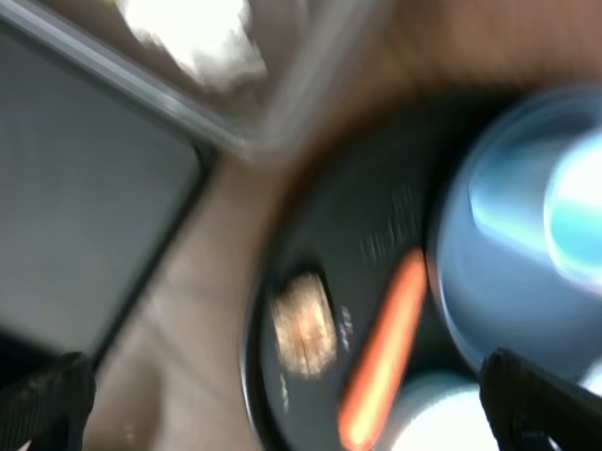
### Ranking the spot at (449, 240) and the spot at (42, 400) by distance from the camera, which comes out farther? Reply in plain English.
The spot at (449, 240), it's more distant.

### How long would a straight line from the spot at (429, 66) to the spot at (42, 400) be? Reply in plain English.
Close to 28.6cm.

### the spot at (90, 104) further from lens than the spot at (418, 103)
No.

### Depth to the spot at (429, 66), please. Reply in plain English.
Close to 28.3cm.

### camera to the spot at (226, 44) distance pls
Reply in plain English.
Roughly 24.8cm.

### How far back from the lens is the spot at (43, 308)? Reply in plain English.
Roughly 24.9cm from the viewpoint.

